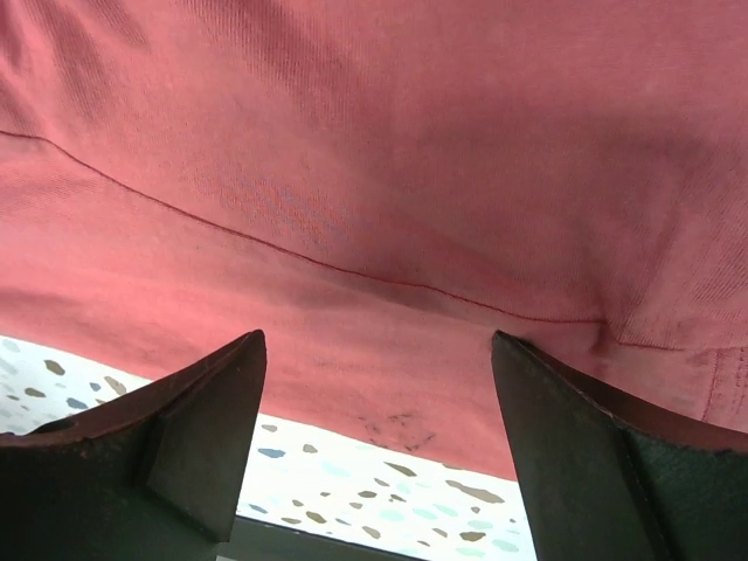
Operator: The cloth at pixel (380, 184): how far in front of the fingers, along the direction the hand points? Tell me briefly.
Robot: About 16 millimeters, forward only.
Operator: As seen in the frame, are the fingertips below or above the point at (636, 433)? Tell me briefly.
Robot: In the frame, the fingertips are above the point at (636, 433).
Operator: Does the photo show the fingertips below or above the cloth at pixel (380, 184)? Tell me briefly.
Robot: The fingertips appear below the cloth at pixel (380, 184) in the photo.
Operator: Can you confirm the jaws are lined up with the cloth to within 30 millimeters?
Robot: nope
